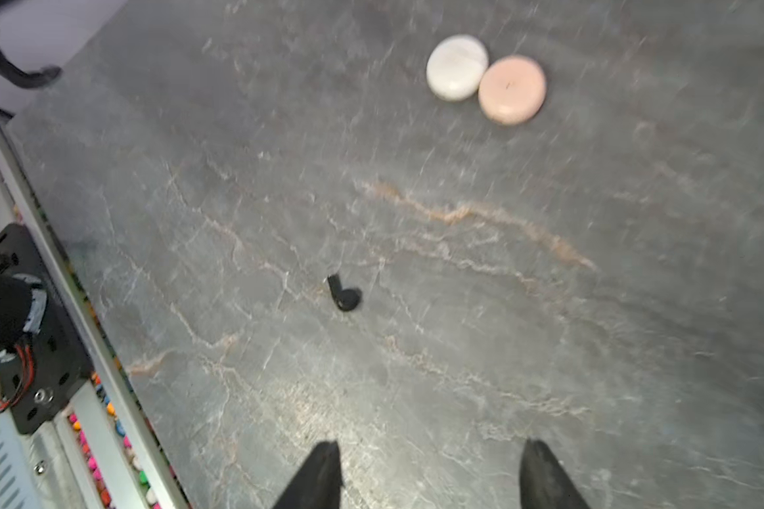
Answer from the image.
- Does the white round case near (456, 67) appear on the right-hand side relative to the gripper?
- Yes.
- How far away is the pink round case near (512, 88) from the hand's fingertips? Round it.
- About 28 cm.
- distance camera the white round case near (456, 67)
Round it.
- About 35 cm.
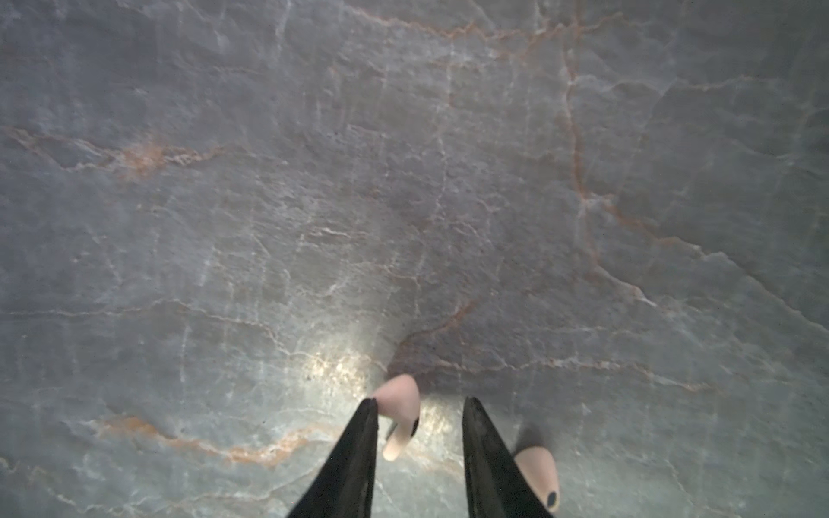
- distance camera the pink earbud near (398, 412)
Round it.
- About 10 cm.
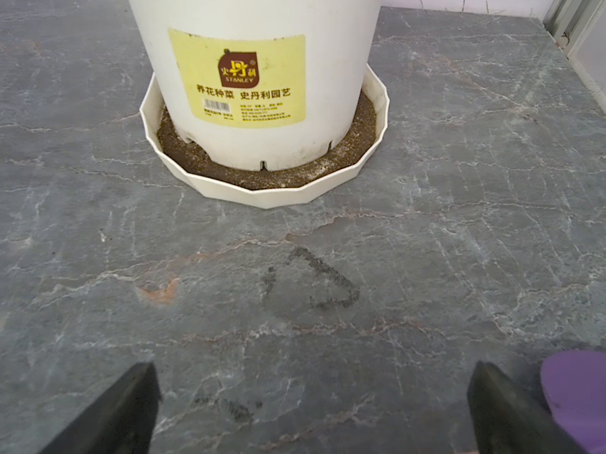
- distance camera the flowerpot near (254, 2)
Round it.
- About 14 cm.
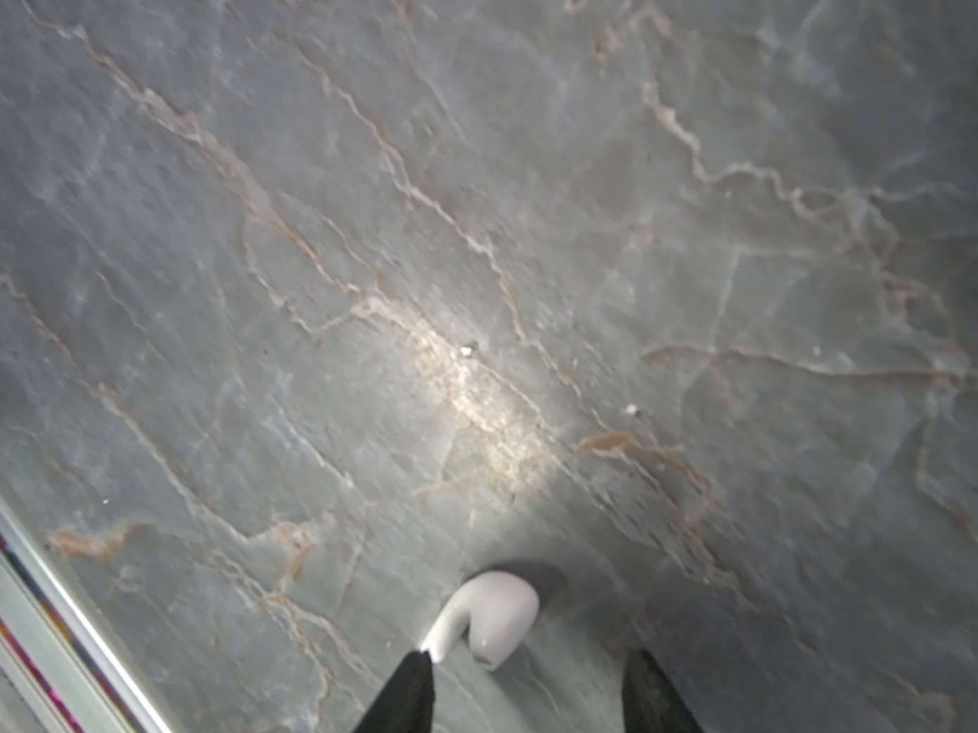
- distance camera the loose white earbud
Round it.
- About 10 cm.
